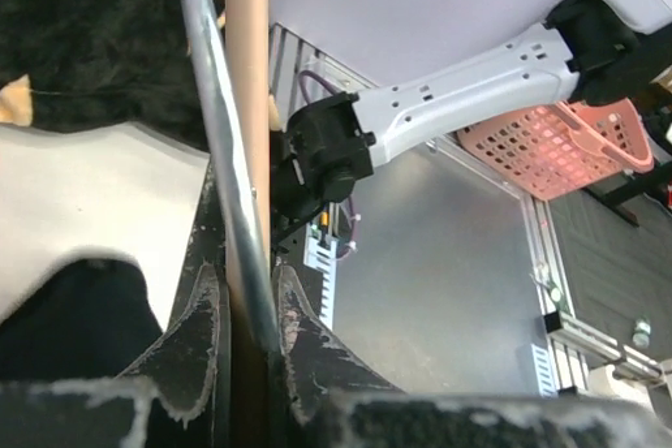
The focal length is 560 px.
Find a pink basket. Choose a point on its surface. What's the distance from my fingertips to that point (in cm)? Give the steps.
Where the fingertips would meet: pixel (254, 276), depth: about 14.9 cm
Pink basket: pixel (558, 146), depth: about 87.9 cm
Ahead = object depth - fingertip depth = 87.9 - 14.9 = 73.0 cm
Right of the fingertips: about 46.8 cm
Down from the fingertips: about -11.3 cm
Distance = sqrt(ahead^2 + right^2 + down^2) = sqrt(73.0^2 + 46.8^2 + (-11.3)^2) = 87.4 cm
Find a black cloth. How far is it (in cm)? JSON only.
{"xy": [81, 327], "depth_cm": 45.0}
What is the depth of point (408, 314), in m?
0.67
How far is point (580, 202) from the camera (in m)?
3.20
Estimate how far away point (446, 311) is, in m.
0.71
